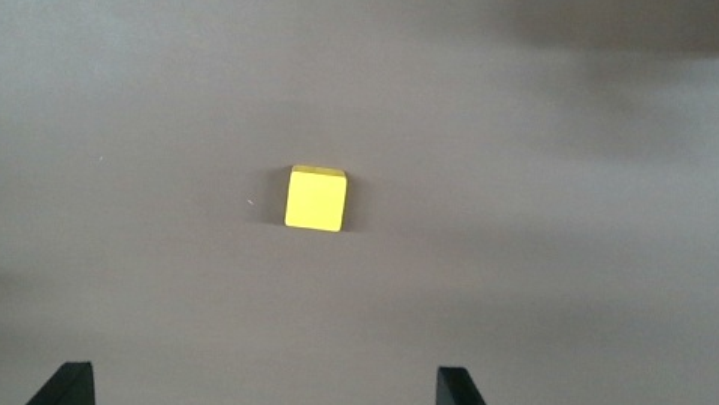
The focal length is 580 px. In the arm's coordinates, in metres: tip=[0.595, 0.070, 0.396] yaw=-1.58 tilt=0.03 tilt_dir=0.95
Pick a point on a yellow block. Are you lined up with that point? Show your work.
Yellow block: pixel (316, 188)
Going straight down, the gripper lands at: (303, 198)
Gap right in the image ≈ 0.012 m
Gap up in the image ≈ 0.008 m
Image right, in the arm's axes = (cos(yaw), sin(yaw)) = (cos(-1.58), sin(-1.58)) = (-0.009, -1.000)
Image up, in the arm's axes = (-sin(yaw), cos(yaw)) = (1.000, -0.009)
Move = gap right × image right + gap up × image up = 0.012 × (-0.009, -1.000) + 0.008 × (1.000, -0.009) = (0.008, -0.012) m
New position = tip + move = (0.595, 0.070) + (0.008, -0.012) = (0.603, 0.058) m
Length of the move = √(0.008² + (-0.012)²) = 0.014 m
Lined up (within 0.02 m)? 0.014 < 0.02, so yes
